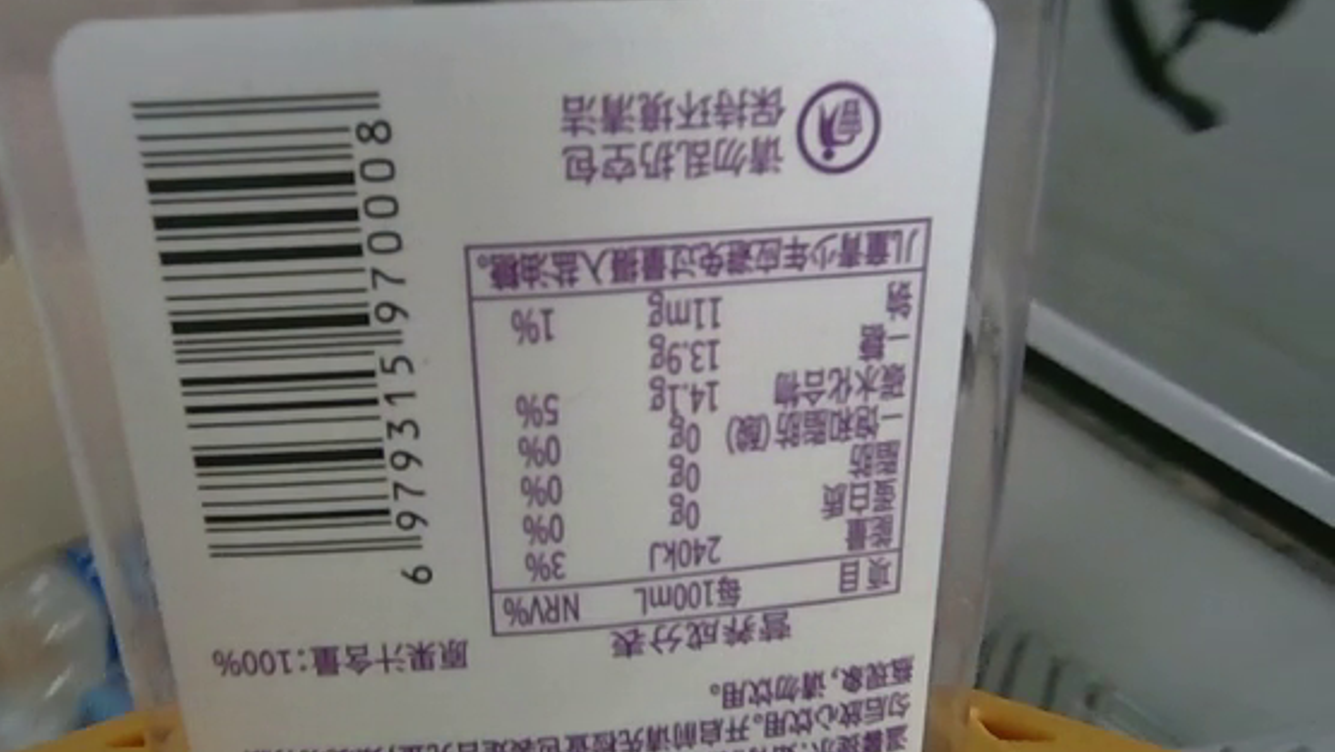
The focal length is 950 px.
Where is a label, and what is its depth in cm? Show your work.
Pixel: (531, 323)
Opposite edges: (141, 494), (947, 474)
Size in pixels = sqrt((947 - 141)^2 + (494 - 474)^2) = 806 px
Real size: about 5.0 cm
Depth = focal length * real size / size in pixels = 950 * 5.0 / 806 = 5.9 cm
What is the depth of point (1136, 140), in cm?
62.4
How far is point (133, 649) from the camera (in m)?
0.061
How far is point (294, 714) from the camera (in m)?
0.061
